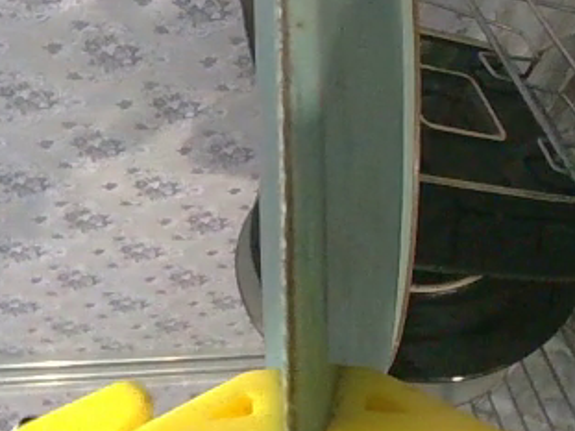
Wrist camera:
Between the surface at <202, 306> and the surface at <498, 361>, the one closer to the camera is the surface at <498, 361>.
In camera coordinates, the surface at <128, 49> has a depth of 60 cm.
The surface at <548, 302> is at a depth of 44 cm.
The additional distance from the camera to the surface at <248, 354>, beyond the surface at <464, 339>, is 65 cm.
The actual distance between the surface at <202, 306> and the surface at <464, 339> is close to 57 cm.
The real-world distance between the surface at <248, 354> and the surface at <548, 302> is approximately 70 cm.
The surface at <185, 67> lies at a distance from the surface at <128, 49> of about 5 cm.
